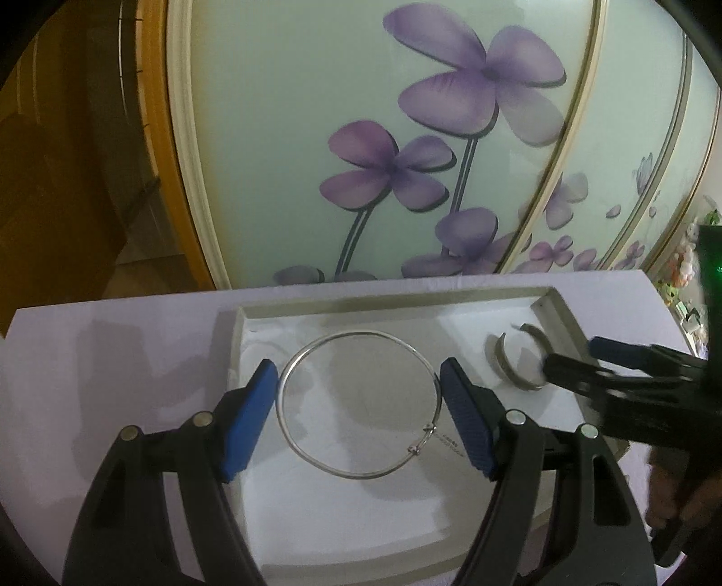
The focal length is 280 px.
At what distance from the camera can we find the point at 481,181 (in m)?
0.558

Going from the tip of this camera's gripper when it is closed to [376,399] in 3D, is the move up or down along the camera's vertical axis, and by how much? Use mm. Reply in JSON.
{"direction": "down", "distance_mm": 36}

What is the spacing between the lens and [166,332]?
0.188 metres

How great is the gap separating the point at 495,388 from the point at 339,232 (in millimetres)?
496

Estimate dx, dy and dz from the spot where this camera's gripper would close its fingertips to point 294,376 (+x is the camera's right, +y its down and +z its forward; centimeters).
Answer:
(-4.4, 2.1, 5.0)

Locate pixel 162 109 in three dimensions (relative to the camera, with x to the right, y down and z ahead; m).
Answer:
(-0.323, -0.302, 0.286)

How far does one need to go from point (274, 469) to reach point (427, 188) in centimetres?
57.2

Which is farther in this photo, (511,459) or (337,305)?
(337,305)

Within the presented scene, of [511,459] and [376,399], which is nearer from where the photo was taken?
[511,459]

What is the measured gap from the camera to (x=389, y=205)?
22.69 inches

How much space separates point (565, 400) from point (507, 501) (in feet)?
0.717

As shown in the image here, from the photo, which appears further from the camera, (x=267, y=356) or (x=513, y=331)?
(x=513, y=331)

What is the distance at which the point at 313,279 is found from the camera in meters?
0.711

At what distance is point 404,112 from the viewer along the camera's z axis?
41.9 centimetres

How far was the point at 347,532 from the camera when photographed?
11.8 centimetres

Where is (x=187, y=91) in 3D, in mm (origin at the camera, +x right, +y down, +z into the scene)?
(-280, -329, 291)

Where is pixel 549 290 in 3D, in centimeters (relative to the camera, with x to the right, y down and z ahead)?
(19.9, -0.4, 24.2)

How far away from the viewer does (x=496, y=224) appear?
26.29 inches

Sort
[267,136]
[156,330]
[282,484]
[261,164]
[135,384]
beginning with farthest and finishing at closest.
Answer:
[261,164] → [267,136] → [156,330] → [135,384] → [282,484]

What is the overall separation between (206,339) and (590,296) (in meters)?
0.447

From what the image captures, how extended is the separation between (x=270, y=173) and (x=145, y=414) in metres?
0.453

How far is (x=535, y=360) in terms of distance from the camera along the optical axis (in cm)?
20.9

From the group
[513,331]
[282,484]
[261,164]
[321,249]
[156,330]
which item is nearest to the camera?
[282,484]

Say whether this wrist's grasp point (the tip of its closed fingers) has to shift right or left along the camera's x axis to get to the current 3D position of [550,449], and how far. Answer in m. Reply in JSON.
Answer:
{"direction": "right", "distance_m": 0.056}

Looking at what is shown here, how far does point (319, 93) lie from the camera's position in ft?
1.208

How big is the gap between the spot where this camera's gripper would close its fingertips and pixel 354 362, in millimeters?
63

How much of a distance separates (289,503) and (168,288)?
1.387m
